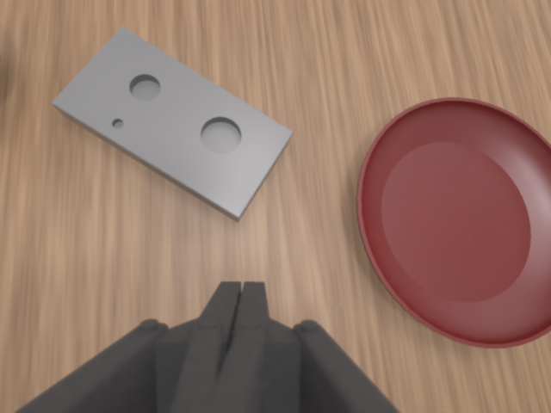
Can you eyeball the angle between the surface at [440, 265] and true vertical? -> 90 deg
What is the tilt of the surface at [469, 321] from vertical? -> 59 deg
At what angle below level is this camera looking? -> 75 deg
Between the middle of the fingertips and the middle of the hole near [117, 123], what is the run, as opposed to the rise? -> 103 mm
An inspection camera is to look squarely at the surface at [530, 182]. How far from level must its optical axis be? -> 62 deg
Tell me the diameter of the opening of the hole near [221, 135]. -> 20 mm
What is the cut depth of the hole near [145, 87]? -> 5 mm
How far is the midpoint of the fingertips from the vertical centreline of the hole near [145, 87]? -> 115 mm
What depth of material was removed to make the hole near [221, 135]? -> 6 mm
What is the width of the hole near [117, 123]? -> 5 mm
